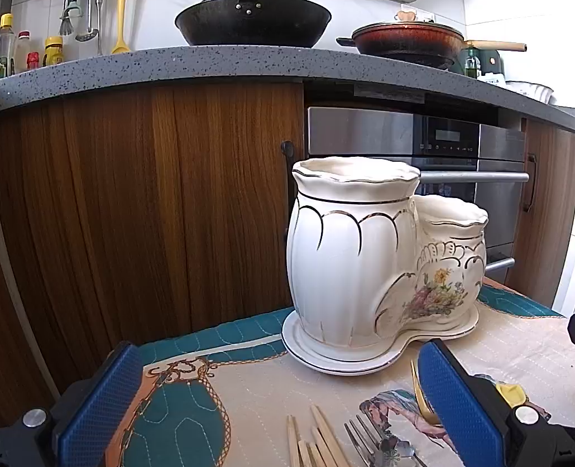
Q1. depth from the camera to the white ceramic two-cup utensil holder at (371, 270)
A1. Roughly 7.8 in from the viewpoint.

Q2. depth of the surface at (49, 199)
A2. Roughly 15.3 in from the viewpoint.

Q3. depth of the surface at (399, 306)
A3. Roughly 8.5 in from the viewpoint.

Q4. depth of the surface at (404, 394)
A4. Roughly 8.6 in from the viewpoint.

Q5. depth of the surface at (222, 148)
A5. Roughly 18.0 in from the viewpoint.

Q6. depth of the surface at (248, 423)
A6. Roughly 7.7 in from the viewpoint.

